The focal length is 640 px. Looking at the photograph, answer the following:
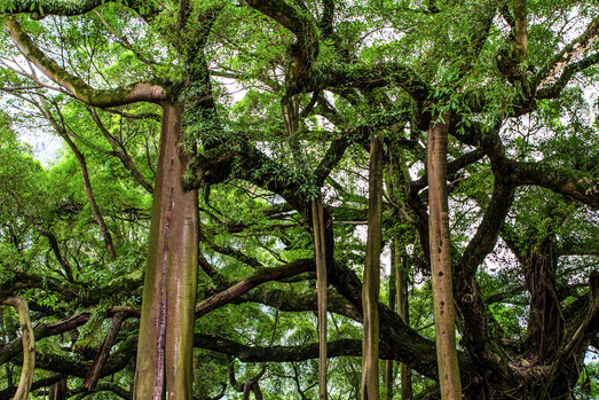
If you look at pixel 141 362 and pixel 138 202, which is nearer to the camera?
pixel 141 362

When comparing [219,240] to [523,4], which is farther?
[219,240]

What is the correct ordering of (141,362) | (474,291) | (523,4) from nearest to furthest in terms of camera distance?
(523,4)
(141,362)
(474,291)

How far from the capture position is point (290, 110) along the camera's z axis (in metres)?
7.72

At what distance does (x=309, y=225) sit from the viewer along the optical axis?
27.2ft

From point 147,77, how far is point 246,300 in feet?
10.9

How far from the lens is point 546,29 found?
6.35m

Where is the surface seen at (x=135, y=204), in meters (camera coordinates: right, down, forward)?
(-2.67, 0.05, 11.37)

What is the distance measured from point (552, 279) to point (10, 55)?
7815 millimetres

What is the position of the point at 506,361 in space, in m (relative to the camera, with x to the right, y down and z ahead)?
(2.97, 2.32, 8.99)

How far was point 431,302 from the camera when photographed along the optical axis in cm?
1196

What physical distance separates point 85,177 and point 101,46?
2.30m

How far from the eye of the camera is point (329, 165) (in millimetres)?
7937

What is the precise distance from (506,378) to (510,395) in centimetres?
26

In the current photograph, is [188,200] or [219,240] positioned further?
[219,240]

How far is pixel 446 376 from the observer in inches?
215

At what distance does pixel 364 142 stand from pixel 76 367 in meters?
5.75

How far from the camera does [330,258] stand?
26.8 feet

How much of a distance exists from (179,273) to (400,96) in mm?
3166

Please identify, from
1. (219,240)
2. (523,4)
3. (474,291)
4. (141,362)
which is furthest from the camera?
(219,240)

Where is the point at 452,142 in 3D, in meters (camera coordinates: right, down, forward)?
(2.29, -0.85, 9.31)

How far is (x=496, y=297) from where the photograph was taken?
1078 cm

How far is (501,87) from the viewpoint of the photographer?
565cm
